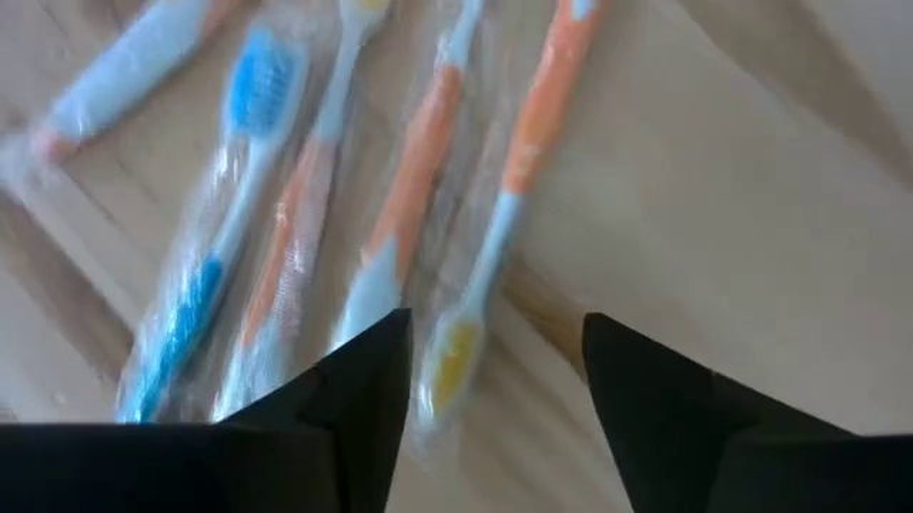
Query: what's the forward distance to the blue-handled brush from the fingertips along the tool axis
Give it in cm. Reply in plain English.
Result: 4.2 cm.
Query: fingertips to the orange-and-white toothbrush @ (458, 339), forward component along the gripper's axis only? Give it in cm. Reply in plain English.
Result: 1.8 cm in the pointing direction.
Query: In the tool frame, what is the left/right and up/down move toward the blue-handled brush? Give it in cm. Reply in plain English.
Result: Translate 6.6 cm left and 5.5 cm up.
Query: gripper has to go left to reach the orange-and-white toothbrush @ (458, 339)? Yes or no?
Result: yes
